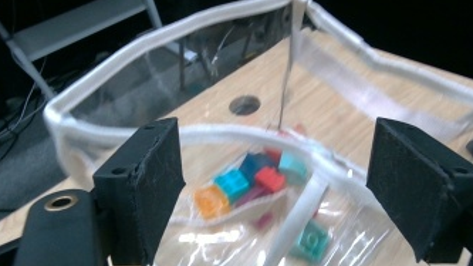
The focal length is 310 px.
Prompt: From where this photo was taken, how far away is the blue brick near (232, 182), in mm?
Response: About 360mm.

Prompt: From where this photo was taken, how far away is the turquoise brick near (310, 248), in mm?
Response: About 311mm.

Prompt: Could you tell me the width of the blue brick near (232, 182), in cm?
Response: About 3.0cm.

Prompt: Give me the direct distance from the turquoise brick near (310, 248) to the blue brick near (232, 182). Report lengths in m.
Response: About 0.114m.

